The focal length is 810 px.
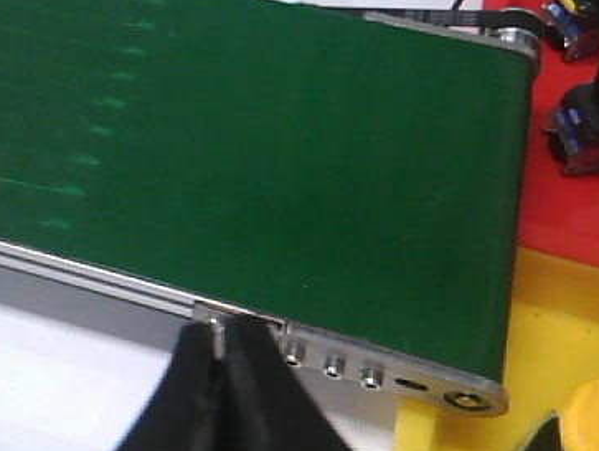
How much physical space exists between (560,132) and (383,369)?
178 mm

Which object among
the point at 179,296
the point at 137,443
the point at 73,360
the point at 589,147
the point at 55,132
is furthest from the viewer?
the point at 589,147

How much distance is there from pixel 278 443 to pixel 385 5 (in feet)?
1.347

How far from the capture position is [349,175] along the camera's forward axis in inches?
12.86

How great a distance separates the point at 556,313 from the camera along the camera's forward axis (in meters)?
0.383

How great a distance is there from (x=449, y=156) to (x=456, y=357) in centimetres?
8.4

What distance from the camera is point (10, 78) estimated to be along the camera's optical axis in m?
0.330

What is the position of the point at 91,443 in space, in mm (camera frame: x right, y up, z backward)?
(-85, -89, -335)

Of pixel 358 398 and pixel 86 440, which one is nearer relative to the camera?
pixel 86 440

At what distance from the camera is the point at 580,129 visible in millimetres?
397

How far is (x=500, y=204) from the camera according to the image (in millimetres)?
327

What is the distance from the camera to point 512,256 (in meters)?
0.319

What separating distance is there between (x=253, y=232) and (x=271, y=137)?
4.4 cm

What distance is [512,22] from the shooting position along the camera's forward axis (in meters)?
0.372

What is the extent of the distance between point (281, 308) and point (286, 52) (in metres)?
0.118

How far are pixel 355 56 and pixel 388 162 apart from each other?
2.13 inches

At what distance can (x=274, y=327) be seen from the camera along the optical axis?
0.965 feet

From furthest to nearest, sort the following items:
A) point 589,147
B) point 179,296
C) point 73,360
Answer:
1. point 589,147
2. point 73,360
3. point 179,296

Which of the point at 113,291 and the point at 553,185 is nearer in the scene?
the point at 113,291

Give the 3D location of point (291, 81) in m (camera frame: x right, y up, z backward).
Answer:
(-0.003, 0.061, -0.345)

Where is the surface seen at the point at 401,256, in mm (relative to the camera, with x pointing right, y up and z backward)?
(38, -11, -312)

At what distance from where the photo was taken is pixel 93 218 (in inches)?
11.99

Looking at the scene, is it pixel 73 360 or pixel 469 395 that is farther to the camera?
pixel 73 360
